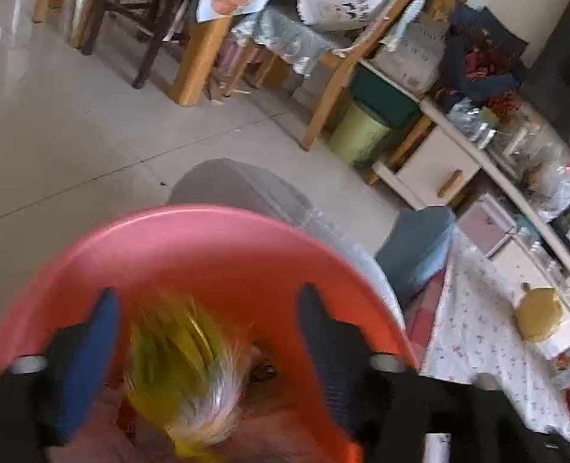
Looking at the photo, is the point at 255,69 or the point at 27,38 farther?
the point at 255,69

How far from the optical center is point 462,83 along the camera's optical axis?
1248mm

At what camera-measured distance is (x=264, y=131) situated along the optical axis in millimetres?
1425

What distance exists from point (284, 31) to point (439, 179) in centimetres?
84.0

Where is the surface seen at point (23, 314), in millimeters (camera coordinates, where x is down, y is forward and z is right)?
(34, 107, -95)

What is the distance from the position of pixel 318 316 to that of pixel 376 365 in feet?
0.084

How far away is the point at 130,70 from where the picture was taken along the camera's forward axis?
125.0 centimetres

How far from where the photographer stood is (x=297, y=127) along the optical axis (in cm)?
159.4

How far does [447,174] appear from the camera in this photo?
4.457 feet

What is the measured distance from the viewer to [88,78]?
1094 mm

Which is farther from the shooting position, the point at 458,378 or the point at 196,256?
the point at 458,378

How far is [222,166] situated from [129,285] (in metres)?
0.174

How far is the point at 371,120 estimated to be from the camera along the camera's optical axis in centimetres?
145.5

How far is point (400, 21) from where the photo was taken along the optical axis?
1132 millimetres

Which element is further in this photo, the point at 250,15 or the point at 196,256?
the point at 250,15

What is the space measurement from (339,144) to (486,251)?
808mm

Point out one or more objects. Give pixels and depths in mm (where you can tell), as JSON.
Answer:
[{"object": "cluttered TV shelf", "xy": [538, 182]}, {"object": "green bin", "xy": [361, 134], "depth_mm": 1505}, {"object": "pink plastic bin", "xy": [190, 247], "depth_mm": 201}]

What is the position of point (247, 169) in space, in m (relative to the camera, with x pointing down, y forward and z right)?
(-0.057, 0.329, -0.034)
